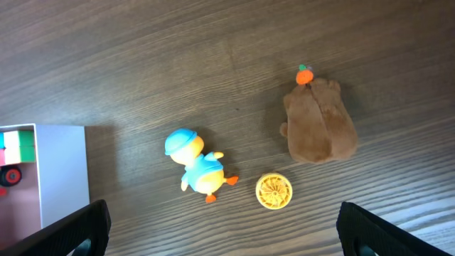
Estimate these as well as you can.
Should the TCP slide left or right to align with the brown plush toy at 318,130? Tell me briefly.
=> Confirmed: right.
Does the TCP fall short of the coloured cube at 18,138 after 9.8 cm along its heading? Answer yes or no.
=> yes
What is the remaining forward travel for the fingers to reach the brown plush toy at 318,130, in centimeters? Tell me briefly.
=> Close to 16.9 cm.
I need to center on the coloured cube at 18,138. Shift left or right? Tell me briefly.
=> Left, I think.
